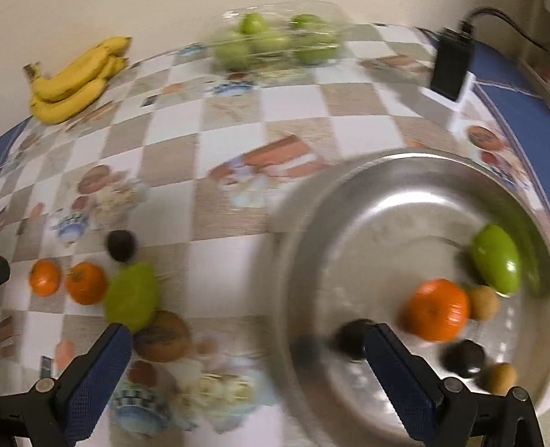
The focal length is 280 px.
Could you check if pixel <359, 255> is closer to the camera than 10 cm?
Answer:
No
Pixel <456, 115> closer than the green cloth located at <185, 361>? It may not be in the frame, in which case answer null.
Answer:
null
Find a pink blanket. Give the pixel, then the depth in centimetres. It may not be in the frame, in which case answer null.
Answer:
null
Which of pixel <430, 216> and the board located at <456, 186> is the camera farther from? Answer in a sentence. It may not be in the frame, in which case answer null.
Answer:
null
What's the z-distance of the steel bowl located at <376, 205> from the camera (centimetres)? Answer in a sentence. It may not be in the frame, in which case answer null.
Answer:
Seen from the camera, the steel bowl located at <376, 205> lies at a depth of 20.3 cm.
